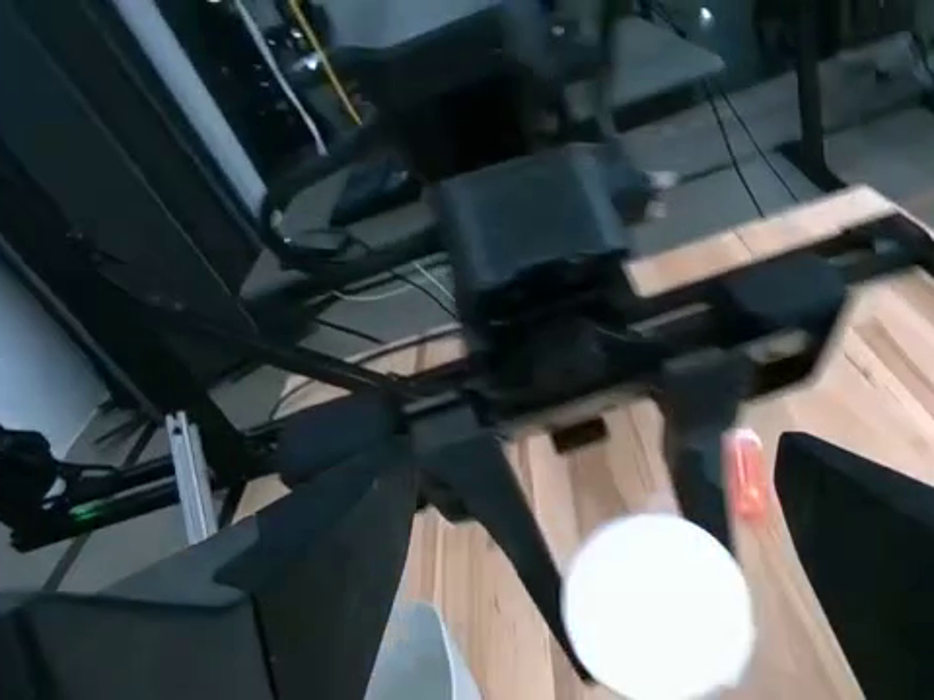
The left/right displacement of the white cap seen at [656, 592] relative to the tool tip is 16 millimetres right.
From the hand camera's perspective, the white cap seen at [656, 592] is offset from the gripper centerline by 55 millimetres down.
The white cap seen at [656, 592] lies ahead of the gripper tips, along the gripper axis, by 28 millimetres.
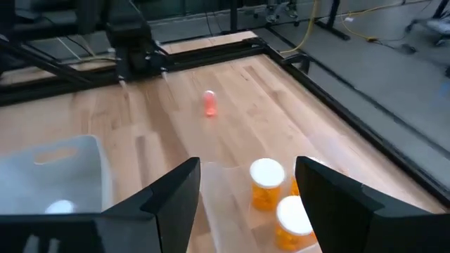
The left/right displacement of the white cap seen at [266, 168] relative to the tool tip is 37 millimetres right.
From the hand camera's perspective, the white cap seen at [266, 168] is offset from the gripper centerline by 105 millimetres down.
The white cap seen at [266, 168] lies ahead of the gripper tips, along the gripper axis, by 169 millimetres.
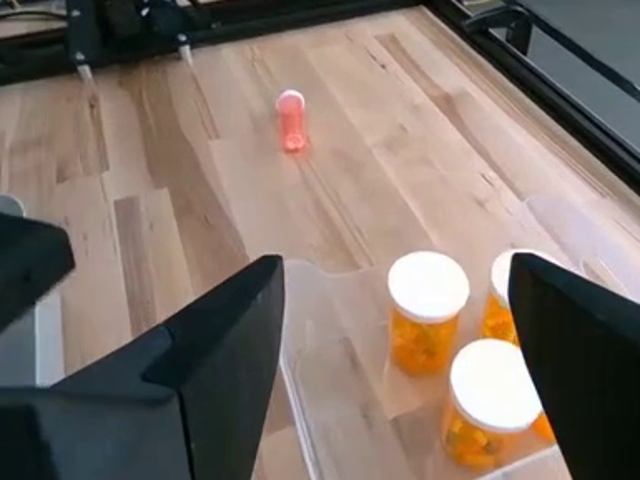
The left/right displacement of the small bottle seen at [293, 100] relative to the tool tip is 69 millimetres left.
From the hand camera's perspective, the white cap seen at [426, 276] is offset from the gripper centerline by 101 millimetres down.
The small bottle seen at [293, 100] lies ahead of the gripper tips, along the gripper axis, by 398 millimetres.
